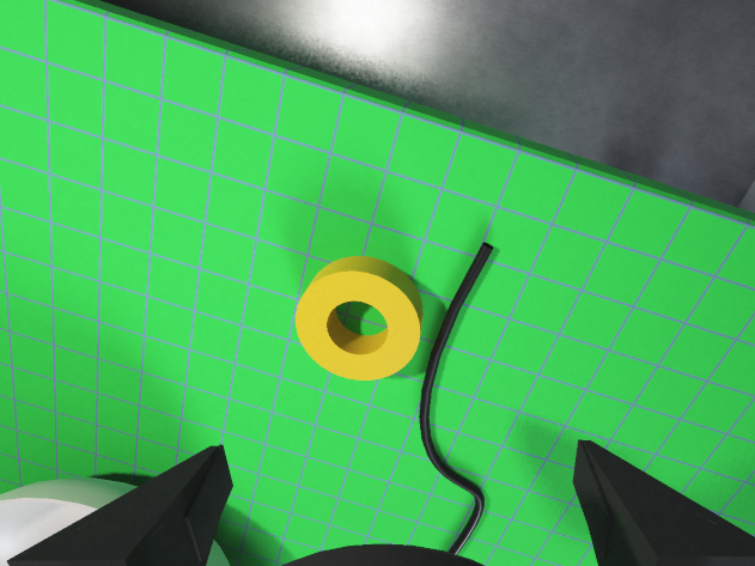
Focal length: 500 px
Operator: how far do I still have to push forward to be even with the roll of tape at (347, 344)
(Unit: centimetres) Answer in a sentence.
Robot: In the gripper's forward direction, the gap from the tips to the roll of tape at (347, 344) measures 10.9 cm.
Operator: how far ahead of the gripper tips is the point at (126, 202) along its axis
(Unit: centimetres) Answer in a sentence.
Robot: In the gripper's forward direction, the gap from the tips to the point at (126, 202) measures 13.1 cm.
Operator: Would the gripper have to move left or right to meet the point at (126, 202)? Answer in a sentence.
Robot: To center on the point at (126, 202), the arm must translate left.
Operator: In which direction and by how much should the end effector translate sideways to align with the roll of tape at (347, 344) in centimetres? Answer in a sentence.
Robot: The left/right gap between the gripper fingers and the roll of tape at (347, 344) measures 3.2 cm left.
Operator: Gripper-frame vertical error to the point at (126, 202) in centimetres? Answer in a sentence.
Robot: The TCP, moving up or down in the tool frame to center on the point at (126, 202), needs to go 4.5 cm up.
